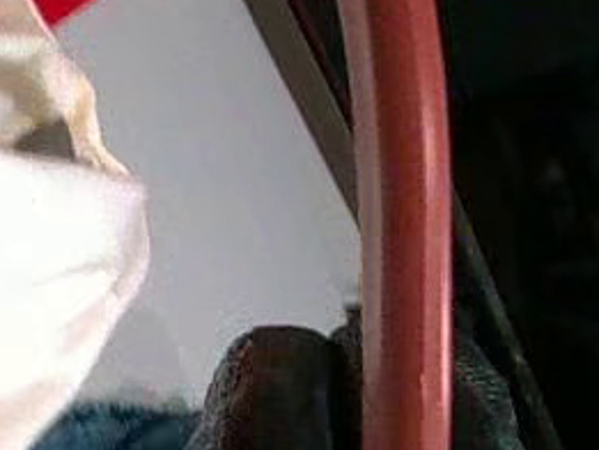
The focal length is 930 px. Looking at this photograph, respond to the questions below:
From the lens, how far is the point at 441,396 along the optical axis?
5.9 centimetres

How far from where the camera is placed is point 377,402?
0.194 ft

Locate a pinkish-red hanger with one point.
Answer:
[402, 161]

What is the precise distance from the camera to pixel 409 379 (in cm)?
5.8

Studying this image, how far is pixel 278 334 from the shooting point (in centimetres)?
8.2

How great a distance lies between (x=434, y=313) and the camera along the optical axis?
0.058 metres
